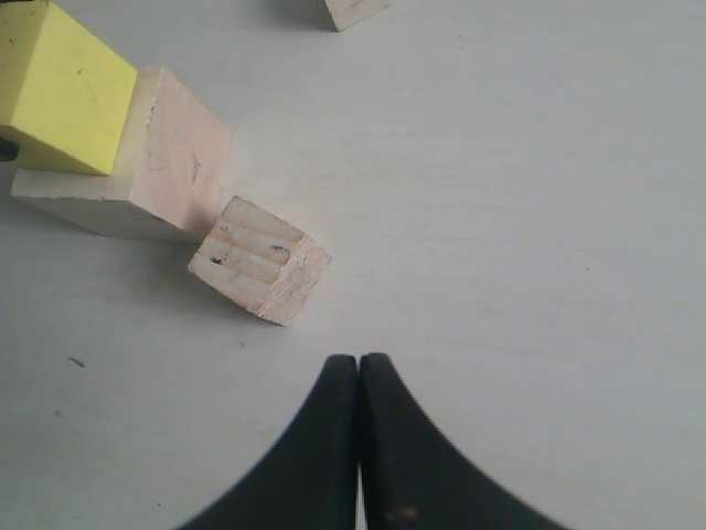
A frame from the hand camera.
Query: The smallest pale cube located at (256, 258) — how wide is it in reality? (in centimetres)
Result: Around 6.5 centimetres across.
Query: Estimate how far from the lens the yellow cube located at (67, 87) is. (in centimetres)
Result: Depth: 25.2 centimetres.
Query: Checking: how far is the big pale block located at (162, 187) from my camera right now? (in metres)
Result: Looks like 0.304 metres.
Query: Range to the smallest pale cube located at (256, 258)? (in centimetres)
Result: I'd estimate 28.6 centimetres.
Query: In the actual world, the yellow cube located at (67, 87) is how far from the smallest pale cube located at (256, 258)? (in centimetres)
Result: That's roughly 11.8 centimetres.
